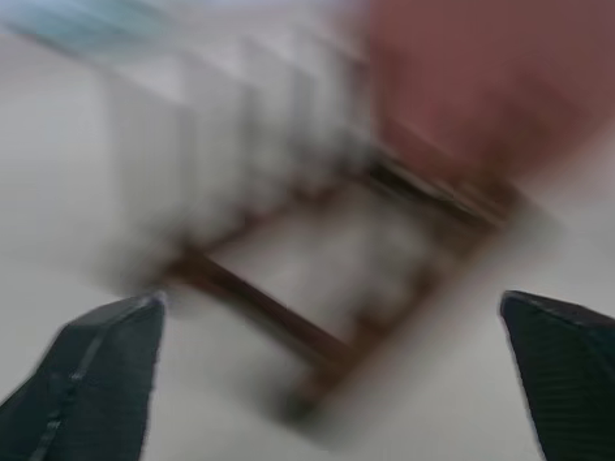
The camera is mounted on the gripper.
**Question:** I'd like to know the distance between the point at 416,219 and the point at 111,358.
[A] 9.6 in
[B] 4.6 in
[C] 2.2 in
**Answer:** [A]

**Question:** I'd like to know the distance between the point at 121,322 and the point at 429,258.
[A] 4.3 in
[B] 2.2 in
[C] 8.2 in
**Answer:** [C]

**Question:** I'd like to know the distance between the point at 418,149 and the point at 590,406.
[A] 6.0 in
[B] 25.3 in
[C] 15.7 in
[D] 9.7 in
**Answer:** [D]

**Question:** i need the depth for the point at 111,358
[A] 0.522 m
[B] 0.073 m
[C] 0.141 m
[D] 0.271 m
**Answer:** [B]

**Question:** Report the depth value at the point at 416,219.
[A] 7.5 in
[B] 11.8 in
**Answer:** [B]

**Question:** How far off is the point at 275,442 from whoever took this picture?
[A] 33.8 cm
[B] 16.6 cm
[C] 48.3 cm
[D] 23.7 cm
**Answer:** [B]

